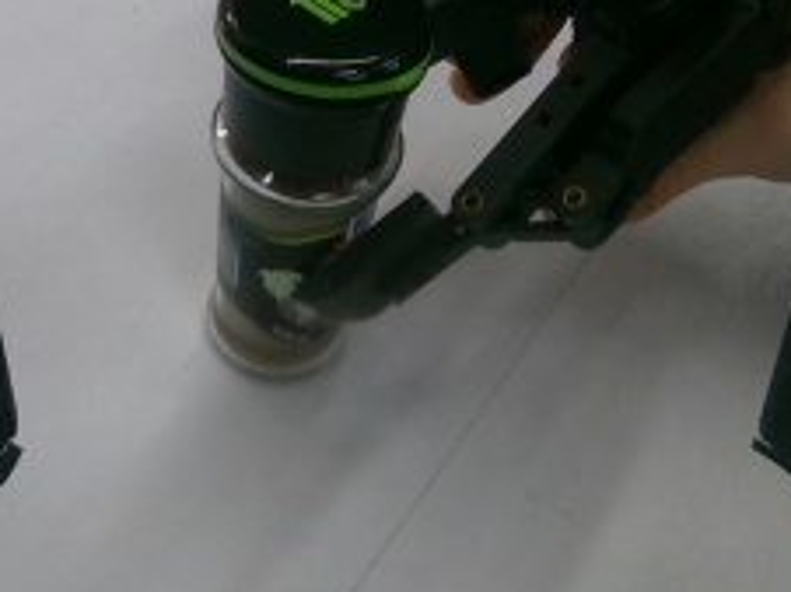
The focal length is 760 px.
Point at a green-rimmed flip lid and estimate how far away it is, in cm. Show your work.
Pixel: (323, 22)
Edge pixels: (218, 26), (428, 26)
Apparent size = 428 - 218 = 210 px
Physical size: about 3.9 cm
Distance from the camera = focal length * physical size / apparent size = 760 * 3.9 / 210 = 14.1 cm
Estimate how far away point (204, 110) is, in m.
0.273
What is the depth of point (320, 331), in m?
0.205
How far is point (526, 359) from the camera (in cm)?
23.8
